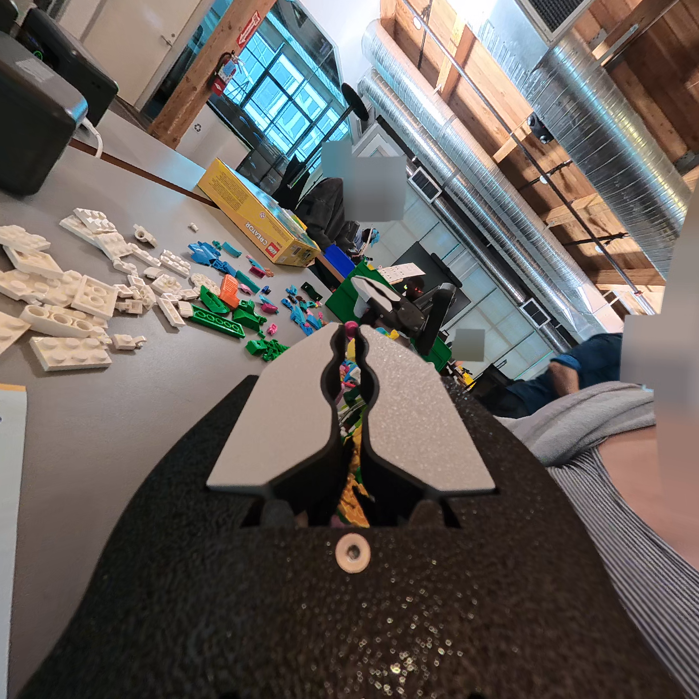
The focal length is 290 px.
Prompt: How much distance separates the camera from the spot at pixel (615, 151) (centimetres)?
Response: 210.1

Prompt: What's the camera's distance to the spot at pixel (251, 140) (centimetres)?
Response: 479.9

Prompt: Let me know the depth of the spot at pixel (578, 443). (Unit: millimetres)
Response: 315

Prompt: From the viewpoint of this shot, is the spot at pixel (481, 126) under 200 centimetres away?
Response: no

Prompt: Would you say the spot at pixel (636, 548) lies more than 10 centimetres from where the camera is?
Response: yes

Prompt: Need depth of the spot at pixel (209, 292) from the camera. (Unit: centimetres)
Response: 25.4

